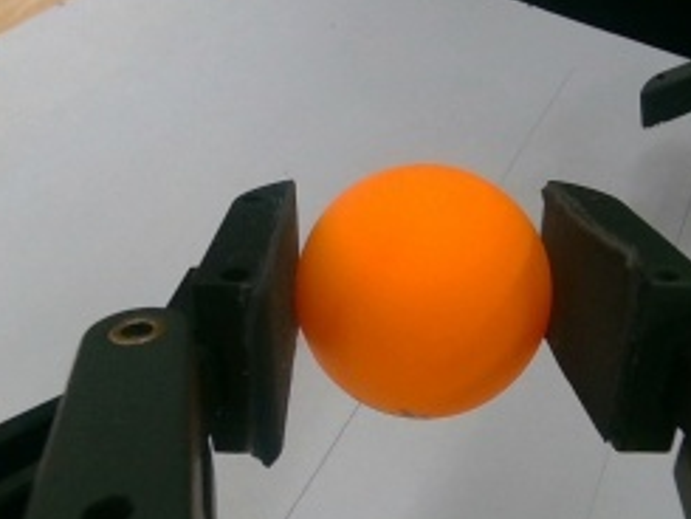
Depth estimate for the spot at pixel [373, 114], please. Depth: 35.0 cm.
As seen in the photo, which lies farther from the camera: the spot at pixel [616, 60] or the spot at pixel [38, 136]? That would be the spot at pixel [616, 60].
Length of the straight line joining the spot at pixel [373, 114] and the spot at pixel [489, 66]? Just about 9.6 cm.
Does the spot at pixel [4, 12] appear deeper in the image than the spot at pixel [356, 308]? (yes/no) yes
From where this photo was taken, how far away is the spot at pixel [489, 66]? Somewhere near 39.2 cm.
